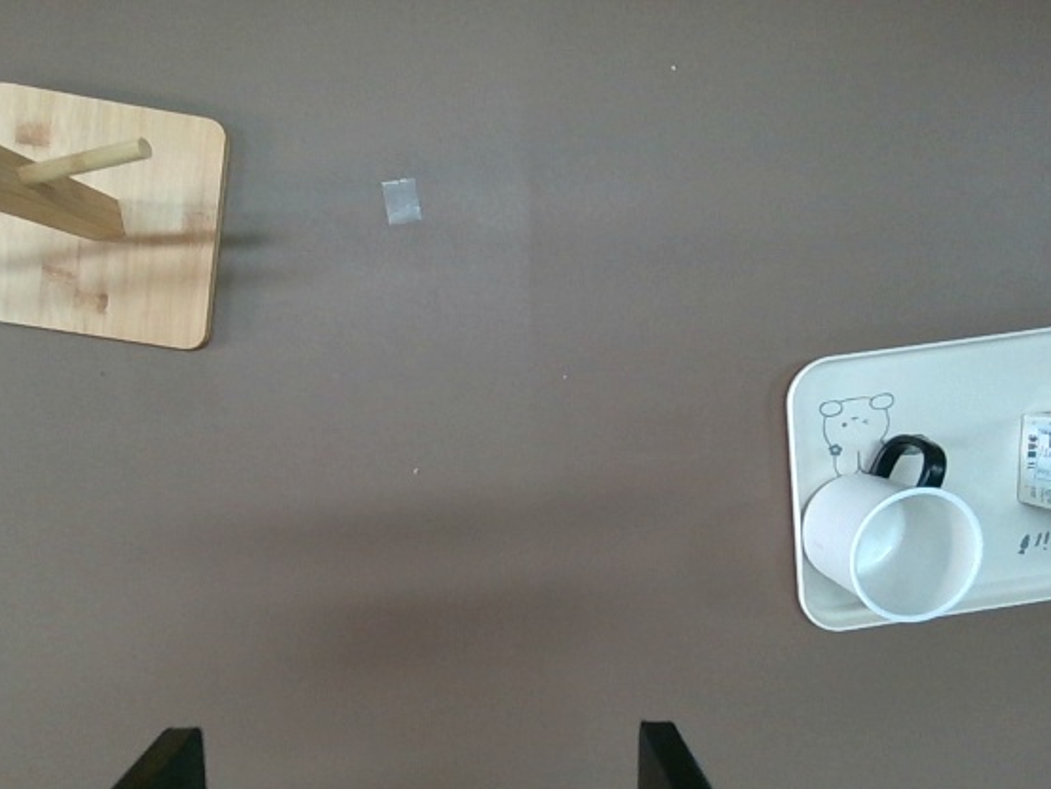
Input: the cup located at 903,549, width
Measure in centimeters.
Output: 9.8
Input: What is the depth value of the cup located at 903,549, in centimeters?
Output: 57.6
